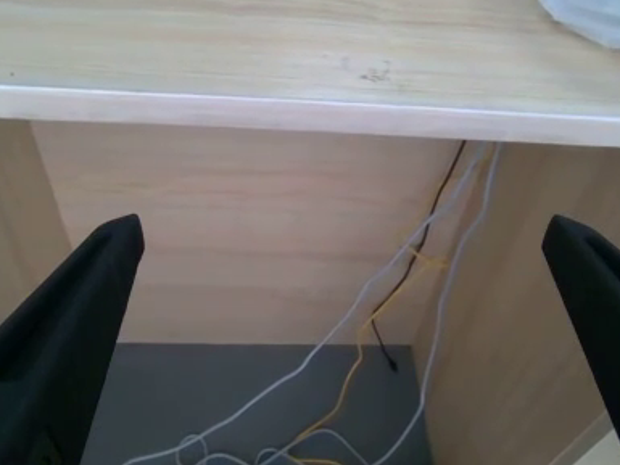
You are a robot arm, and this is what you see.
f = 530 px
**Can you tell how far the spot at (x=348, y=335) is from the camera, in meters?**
About 1.25 meters.

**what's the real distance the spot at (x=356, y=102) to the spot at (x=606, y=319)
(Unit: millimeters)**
About 192 millimeters.

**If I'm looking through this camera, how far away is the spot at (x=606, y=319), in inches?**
About 4 inches.

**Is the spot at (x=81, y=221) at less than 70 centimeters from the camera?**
No.

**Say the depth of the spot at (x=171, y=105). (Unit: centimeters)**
About 27 centimeters.

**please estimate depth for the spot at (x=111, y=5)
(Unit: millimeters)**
About 339 millimeters.

